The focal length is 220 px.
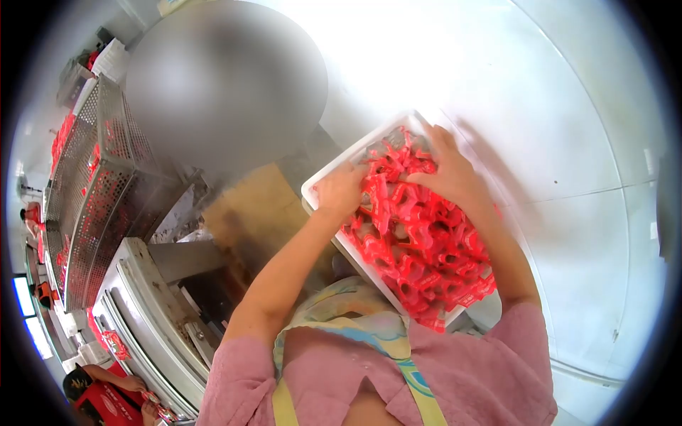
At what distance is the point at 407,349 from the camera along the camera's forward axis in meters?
0.212

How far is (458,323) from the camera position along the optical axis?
3.830ft

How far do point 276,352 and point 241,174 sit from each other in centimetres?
115.0

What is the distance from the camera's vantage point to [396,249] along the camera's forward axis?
0.476 metres

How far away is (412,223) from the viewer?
426mm

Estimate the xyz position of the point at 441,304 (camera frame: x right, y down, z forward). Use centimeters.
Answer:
(23.9, 23.6, 45.5)

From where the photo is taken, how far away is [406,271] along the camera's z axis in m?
0.418

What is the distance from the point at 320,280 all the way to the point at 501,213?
1039 mm

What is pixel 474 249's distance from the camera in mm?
402

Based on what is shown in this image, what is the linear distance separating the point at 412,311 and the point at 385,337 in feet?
0.685

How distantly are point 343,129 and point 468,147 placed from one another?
2.282ft

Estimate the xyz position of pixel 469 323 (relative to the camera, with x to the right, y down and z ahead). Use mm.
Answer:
(914, 835, 1218)

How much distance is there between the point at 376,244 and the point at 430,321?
23.0cm

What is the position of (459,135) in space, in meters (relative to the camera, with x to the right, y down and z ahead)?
(0.253, -0.155, 0.407)

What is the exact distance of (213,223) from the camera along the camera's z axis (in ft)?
3.987

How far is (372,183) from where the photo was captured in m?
0.414

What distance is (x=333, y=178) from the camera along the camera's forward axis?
0.380 meters

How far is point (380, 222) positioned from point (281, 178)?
84.7 cm
